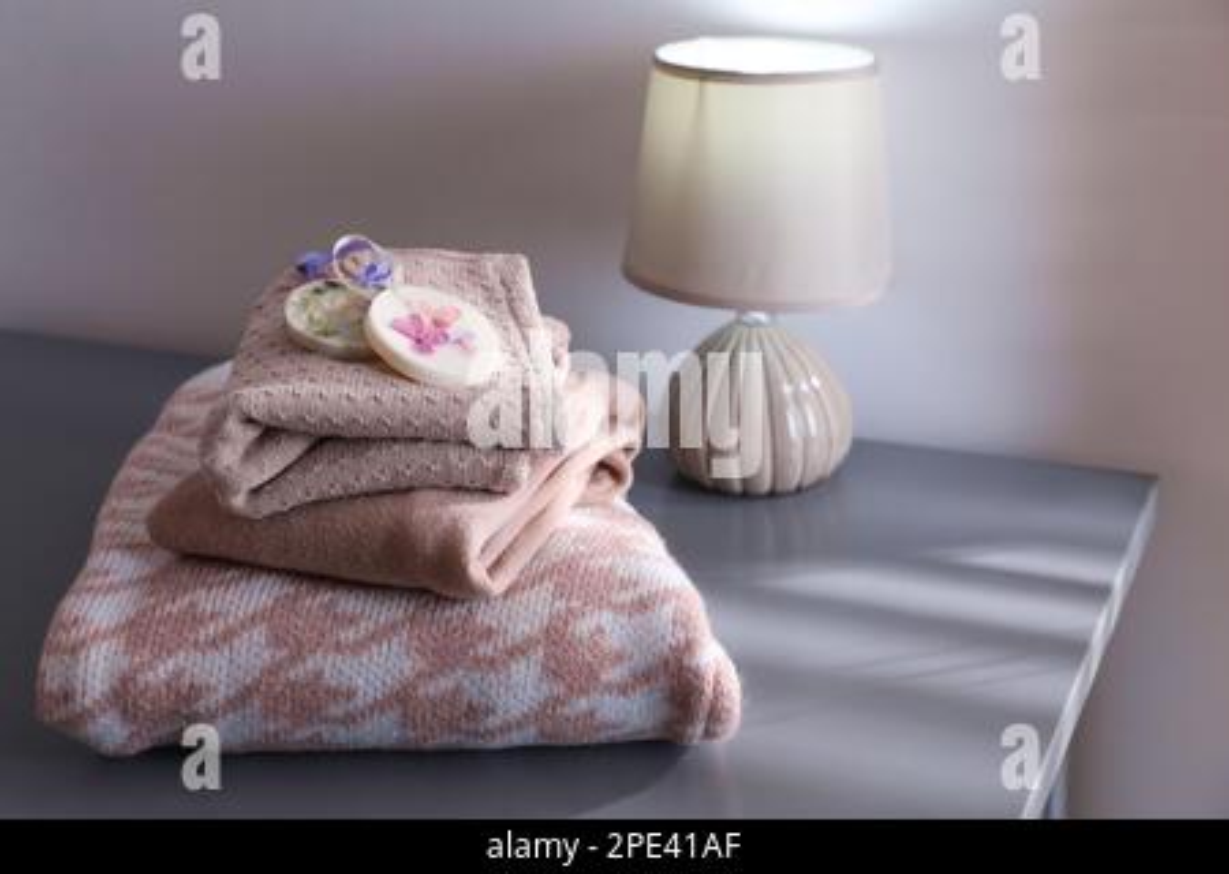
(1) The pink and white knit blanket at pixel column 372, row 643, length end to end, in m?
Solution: Approx. 0.34 m.
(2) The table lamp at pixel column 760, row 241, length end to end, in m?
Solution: Approx. 0.28 m.
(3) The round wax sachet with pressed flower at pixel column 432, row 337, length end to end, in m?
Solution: Approx. 0.08 m.
